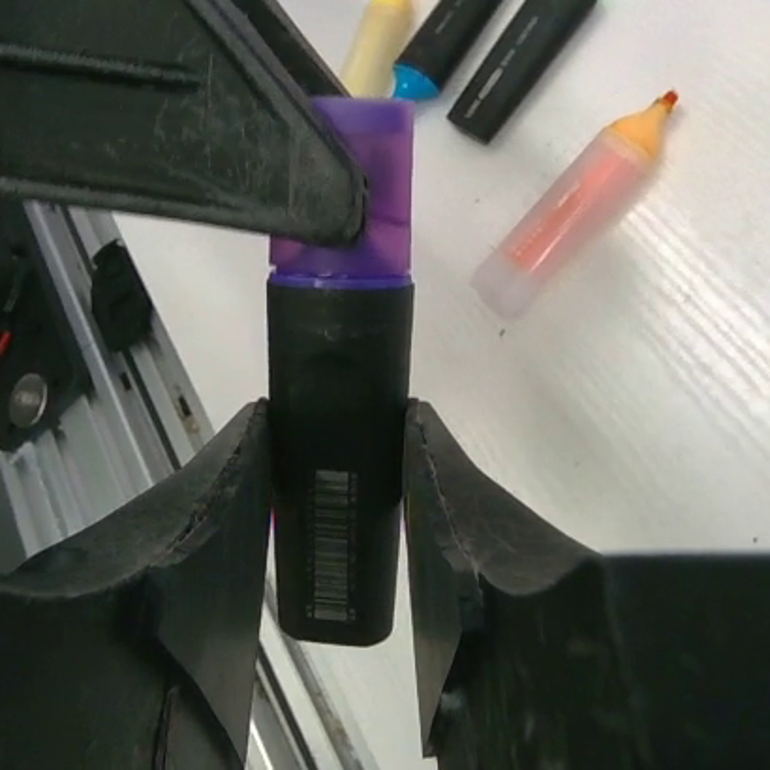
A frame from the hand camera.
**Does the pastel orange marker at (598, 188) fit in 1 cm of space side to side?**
no

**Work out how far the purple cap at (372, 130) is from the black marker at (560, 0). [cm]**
About 21.1 cm, straight-line.

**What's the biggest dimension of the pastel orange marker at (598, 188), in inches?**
About 4.1 in, I think.

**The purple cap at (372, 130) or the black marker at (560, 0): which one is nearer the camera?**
The purple cap is nearer the lens.

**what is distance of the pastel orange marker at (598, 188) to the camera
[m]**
0.272 m or so.

